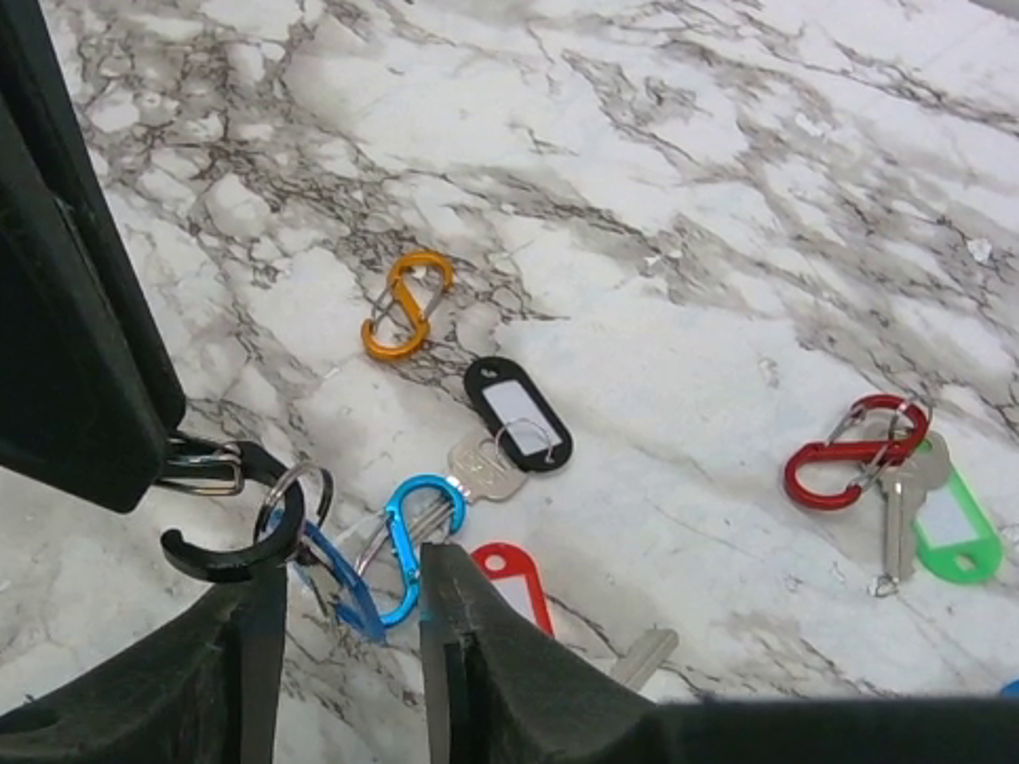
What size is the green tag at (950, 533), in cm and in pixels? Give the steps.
Real size ≈ 2.7 cm
Edges: (927, 499), (982, 581)
Size in the image = √((982 − 927)² + (581 − 499)²) = 99 px
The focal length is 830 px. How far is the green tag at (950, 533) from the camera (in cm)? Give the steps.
Distance from the camera = focal length × real size ÷ size in the image = 830 × 2.7 ÷ 99 = 22.6 cm
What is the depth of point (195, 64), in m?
0.394
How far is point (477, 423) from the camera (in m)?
0.273
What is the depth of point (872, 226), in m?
0.310
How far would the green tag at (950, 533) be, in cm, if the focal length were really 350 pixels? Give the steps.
Distance from the camera = focal length × real size ÷ size in the image = 350 × 2.7 ÷ 99 = 9.5 cm
